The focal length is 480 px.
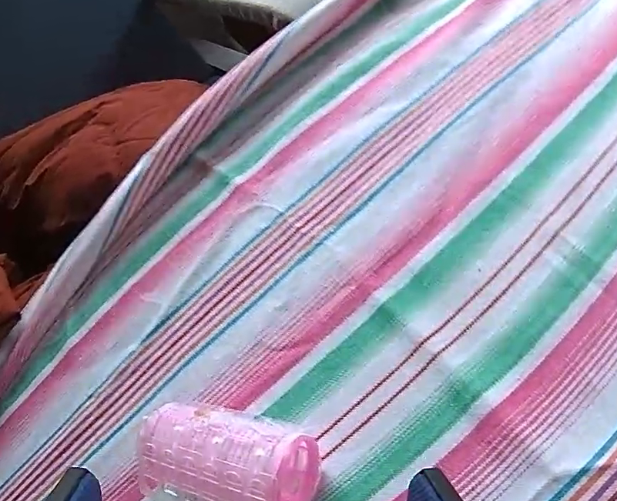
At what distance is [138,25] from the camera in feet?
2.28

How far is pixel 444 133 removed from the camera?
0.774 ft

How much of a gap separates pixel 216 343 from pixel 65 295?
0.13 metres

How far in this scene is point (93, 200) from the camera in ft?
1.35

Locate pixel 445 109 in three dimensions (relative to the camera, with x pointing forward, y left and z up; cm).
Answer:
(24.5, -7.5, 7.9)

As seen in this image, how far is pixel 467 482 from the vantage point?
0.14m

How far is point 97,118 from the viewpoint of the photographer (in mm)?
458

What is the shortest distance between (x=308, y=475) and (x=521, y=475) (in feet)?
0.25

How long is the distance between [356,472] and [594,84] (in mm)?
235

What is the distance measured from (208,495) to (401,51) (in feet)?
0.90

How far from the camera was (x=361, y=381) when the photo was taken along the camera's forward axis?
0.598ft

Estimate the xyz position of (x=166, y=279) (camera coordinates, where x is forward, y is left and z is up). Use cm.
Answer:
(25.4, 7.8, -1.5)

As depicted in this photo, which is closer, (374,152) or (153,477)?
(153,477)

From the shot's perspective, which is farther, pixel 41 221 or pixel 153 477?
pixel 41 221

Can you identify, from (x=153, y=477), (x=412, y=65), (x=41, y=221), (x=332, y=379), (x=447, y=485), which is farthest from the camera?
(x=41, y=221)

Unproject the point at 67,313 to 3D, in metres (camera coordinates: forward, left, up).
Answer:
(0.275, 0.154, -0.036)

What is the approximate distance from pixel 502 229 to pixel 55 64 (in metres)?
0.73

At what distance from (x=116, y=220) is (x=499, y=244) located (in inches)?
8.61

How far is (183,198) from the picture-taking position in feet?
0.94

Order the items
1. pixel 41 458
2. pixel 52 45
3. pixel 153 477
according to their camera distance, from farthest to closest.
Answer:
pixel 52 45 > pixel 41 458 > pixel 153 477

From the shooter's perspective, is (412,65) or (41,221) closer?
(412,65)

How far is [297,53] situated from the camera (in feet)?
1.02

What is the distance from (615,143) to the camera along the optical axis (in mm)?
195
